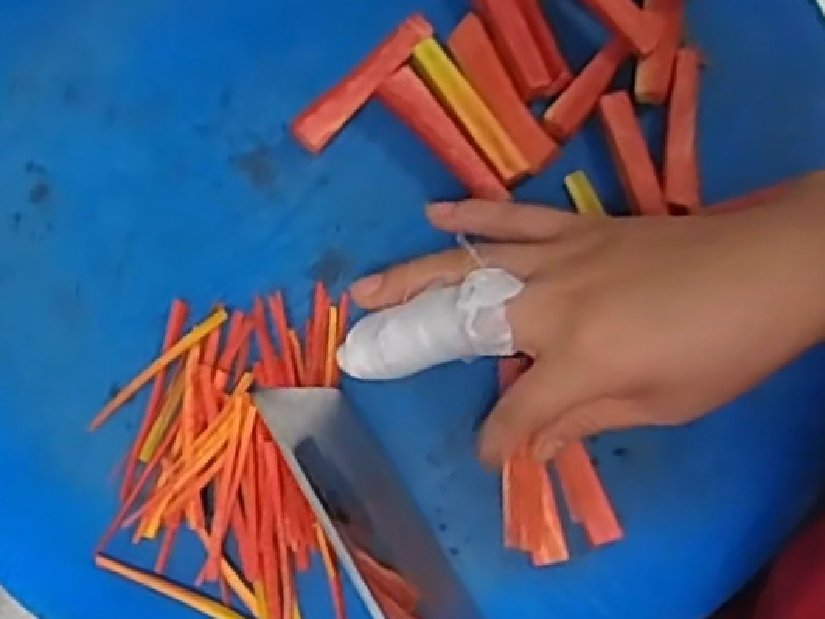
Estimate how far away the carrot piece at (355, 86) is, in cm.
43.2
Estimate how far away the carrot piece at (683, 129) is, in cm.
42.2
